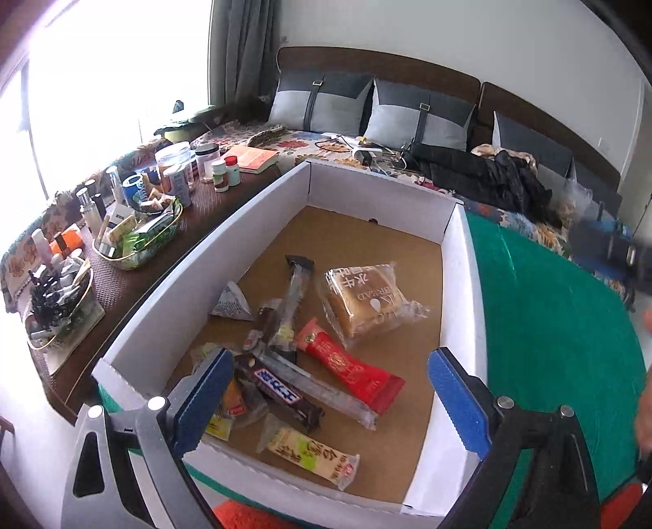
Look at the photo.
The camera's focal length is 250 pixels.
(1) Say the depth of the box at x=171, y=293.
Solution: Estimated at 21.1 cm.
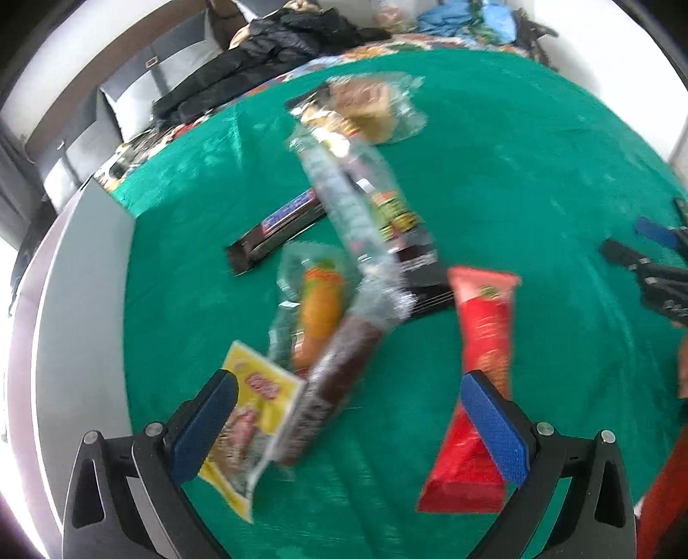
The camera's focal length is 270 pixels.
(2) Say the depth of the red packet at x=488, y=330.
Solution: Estimated at 12.2 cm.
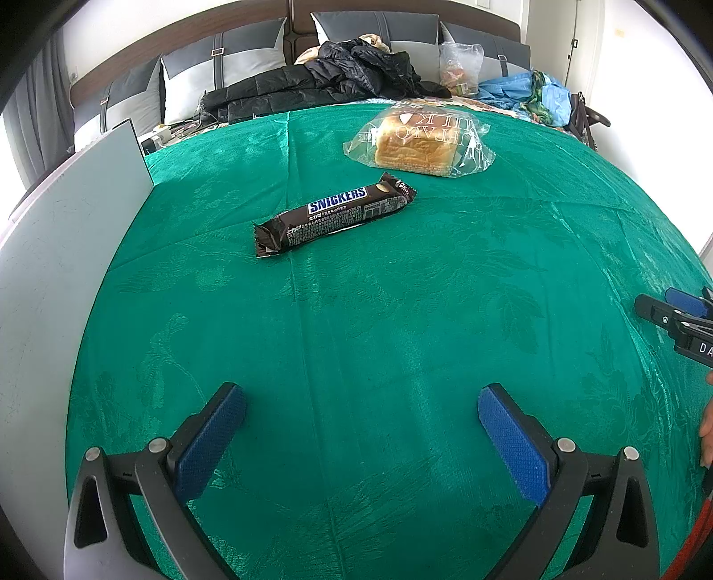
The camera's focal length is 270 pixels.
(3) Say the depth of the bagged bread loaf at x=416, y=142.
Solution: Estimated at 19.8 cm.
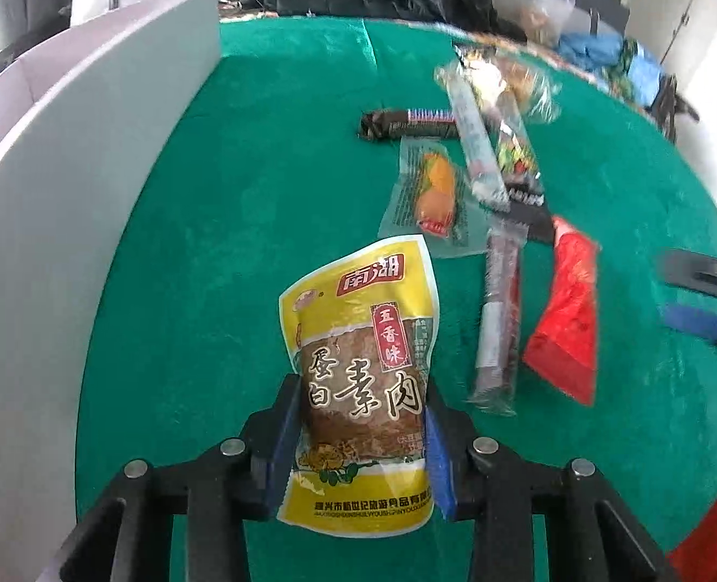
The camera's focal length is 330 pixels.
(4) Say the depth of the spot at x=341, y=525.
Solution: Estimated at 8.9 cm.
